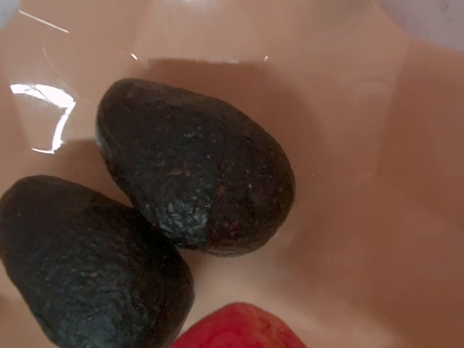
1. To get the fruit bowl at (243, 16) to the avocado at (200, 170), which way does it have to go in the frame: down or up?
Down
2. is the avocado at (200, 170) less than 10 cm across
Yes
